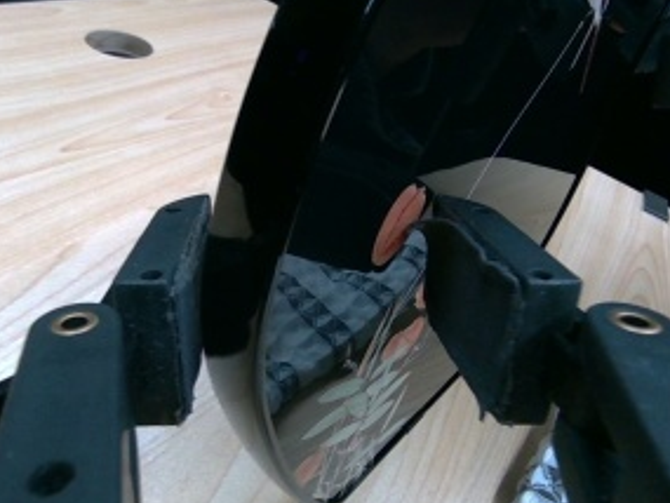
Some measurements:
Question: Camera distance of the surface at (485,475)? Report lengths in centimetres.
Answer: approximately 19.7 centimetres

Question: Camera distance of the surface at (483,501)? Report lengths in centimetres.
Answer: approximately 18.9 centimetres

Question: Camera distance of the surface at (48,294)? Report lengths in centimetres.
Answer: approximately 18.9 centimetres

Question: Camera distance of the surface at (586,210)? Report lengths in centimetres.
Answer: approximately 41.2 centimetres

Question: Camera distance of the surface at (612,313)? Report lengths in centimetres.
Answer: approximately 7.3 centimetres

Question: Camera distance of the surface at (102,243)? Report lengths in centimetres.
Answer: approximately 21.8 centimetres

